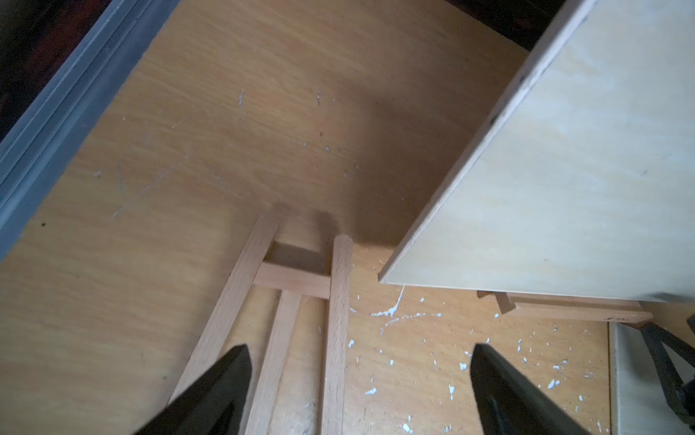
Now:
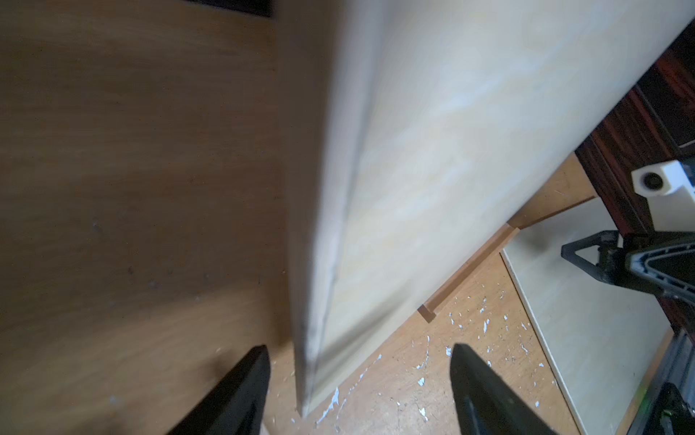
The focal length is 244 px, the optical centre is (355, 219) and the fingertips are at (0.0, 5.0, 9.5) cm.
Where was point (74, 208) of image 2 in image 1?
[312, 82]
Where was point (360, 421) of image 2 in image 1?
[400, 344]
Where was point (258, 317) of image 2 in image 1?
[371, 214]
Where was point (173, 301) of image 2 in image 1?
[330, 166]
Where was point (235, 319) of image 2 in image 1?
[355, 203]
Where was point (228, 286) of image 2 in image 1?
[363, 181]
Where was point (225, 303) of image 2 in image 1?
[357, 189]
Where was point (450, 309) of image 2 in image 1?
[523, 336]
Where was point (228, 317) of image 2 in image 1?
[352, 199]
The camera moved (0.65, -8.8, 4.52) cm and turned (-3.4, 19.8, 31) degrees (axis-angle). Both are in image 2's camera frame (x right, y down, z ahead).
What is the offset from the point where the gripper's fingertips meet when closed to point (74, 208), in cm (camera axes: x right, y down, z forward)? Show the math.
Same point in image 1: (312, 82)
Lens distortion: small, but non-square pixels can throw off triangulation
Estimated depth ≈ 19.6 cm
Right of the camera = (x - centre x) · depth / focal length = (74 - 355) · 19.6 / 244 = -22.6 cm
Down from the camera = (y - centre y) · depth / focal length = (208 - 219) · 19.6 / 244 = -0.9 cm
Offset = (right, down, depth) - fingertips = (-22.6, -0.9, 19.6) - (0.0, 5.0, 9.5) = (-22.6, -5.9, 10.1) cm
Would closing now pinch that exact spot? no
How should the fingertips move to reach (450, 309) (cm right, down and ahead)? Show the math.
Same point in image 1: (523, 336)
Lens distortion: small
With the camera's turn undone = (523, 336) rotated by (3.4, -19.8, -31) degrees = (445, 237)
Parallax in y = 237 - 309 = -72 px
Pixels from centre = 237 - 219 = 18 px
Depth = (focal length · move down - pixels from centre · move ahead) / parallax = (244 · (-8.8) - 18 · 4.52) / (-72) = (-2147.2 - 81.36) / (-72) = -2228.56 / (-72) = 31.0 cm
Right of the camera ≈ 12.1 cm
Down from the camera ≈ 10.6 cm
Offset = (right, down, depth) - fingertips = (12.1, 10.6, 31.0) - (0.0, 5.0, 9.5) = (12.1, 5.6, 21.5) cm
Would closing now pinch that exact spot? no
